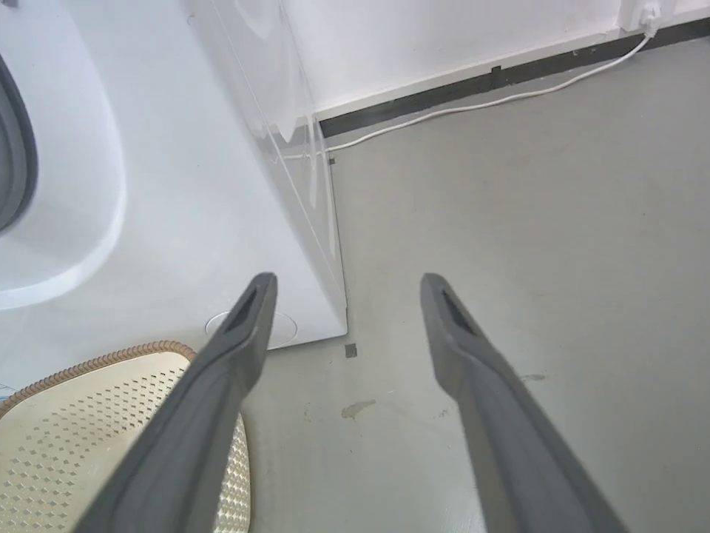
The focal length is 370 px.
1. Point to a washing machine, then give the depth in centimetres. Return JSON.
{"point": [162, 186], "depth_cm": 27.1}
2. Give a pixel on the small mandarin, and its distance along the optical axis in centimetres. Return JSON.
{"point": null, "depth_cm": null}
3. Say whether the spot at column 174, row 119 sits closer to the lens than the spot at column 421, row 377 does. Return JSON.
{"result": true}
